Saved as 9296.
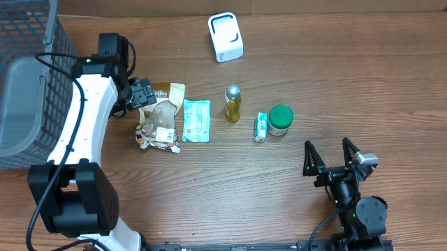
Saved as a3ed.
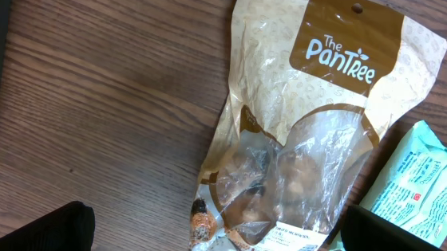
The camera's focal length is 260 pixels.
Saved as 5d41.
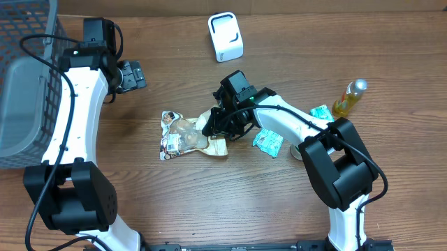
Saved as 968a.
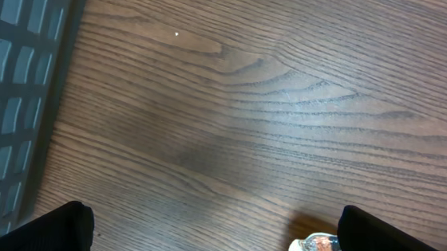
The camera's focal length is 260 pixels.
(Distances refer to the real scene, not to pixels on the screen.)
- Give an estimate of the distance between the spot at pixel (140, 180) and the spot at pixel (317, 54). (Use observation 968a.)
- 206 mm
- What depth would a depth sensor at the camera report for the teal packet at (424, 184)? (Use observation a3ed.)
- 195 mm
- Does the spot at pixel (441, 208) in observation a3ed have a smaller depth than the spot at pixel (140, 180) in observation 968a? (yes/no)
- yes
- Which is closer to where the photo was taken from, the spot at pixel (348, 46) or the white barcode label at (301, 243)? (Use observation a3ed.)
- the spot at pixel (348, 46)
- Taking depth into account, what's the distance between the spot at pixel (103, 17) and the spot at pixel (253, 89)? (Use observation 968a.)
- 159 mm
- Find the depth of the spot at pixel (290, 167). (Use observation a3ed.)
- 181 mm
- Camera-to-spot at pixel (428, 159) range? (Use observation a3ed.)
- 191 mm
